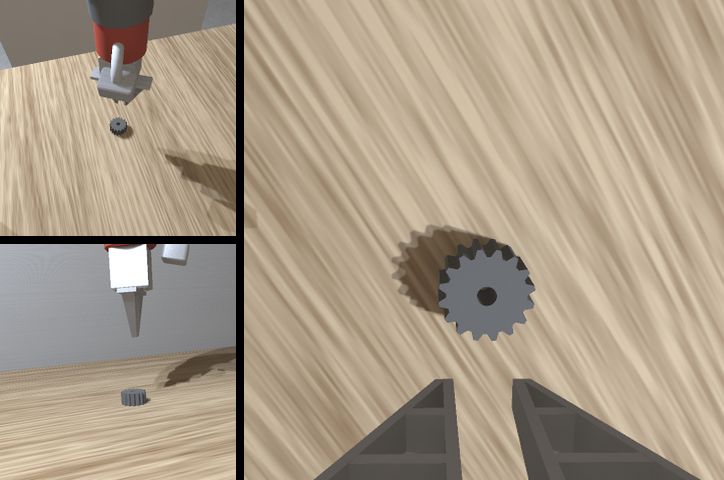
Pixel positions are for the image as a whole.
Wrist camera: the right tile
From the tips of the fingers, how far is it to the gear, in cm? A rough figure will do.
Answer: roughly 8 centimeters
